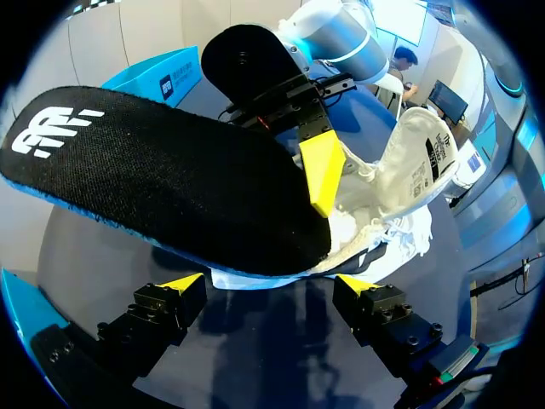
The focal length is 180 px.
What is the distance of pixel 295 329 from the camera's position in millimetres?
155

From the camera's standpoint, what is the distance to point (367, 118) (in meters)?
0.38

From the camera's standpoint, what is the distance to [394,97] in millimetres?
1156

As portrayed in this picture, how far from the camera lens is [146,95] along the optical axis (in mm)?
235

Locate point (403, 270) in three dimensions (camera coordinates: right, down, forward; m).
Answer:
(0.181, 0.084, 0.187)

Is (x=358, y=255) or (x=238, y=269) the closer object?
(x=238, y=269)

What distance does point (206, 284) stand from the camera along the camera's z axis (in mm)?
174

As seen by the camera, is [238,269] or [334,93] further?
[334,93]

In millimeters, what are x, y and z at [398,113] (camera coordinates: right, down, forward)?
(1103, -823, 1109)

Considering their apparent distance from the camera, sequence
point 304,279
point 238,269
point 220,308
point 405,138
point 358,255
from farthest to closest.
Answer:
point 304,279, point 220,308, point 358,255, point 405,138, point 238,269

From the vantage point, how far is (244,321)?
157 millimetres

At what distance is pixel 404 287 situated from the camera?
0.572 feet

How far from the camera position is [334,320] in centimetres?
15.9

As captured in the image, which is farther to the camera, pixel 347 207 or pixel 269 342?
pixel 347 207

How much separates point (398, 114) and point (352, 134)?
1.38 metres

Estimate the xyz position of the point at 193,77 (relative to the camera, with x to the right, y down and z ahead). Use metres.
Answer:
(-0.247, -0.418, 0.425)

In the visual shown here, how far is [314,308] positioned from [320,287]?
2.5 centimetres

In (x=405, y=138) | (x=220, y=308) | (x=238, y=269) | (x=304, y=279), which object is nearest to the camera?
(x=238, y=269)

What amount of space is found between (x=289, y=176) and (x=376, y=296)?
7.7 cm

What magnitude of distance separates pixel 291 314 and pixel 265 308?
2.8cm

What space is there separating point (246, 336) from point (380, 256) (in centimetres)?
15.3

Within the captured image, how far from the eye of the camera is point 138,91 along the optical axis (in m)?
0.21

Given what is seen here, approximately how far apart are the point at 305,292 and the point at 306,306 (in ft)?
0.05
